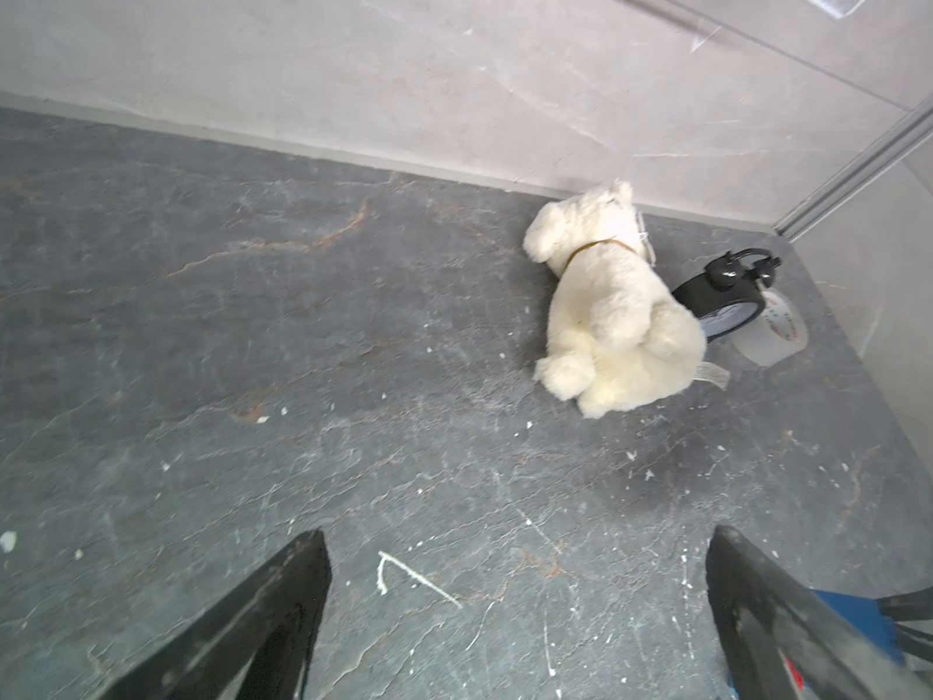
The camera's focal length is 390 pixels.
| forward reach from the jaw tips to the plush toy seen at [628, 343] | 22 cm |
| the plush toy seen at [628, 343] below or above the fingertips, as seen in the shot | above |
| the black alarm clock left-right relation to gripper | right |
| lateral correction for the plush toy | right |
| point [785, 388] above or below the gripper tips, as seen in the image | above |
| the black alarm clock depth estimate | 42 cm |
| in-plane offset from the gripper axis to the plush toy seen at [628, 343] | 9 cm right, 6 cm down |
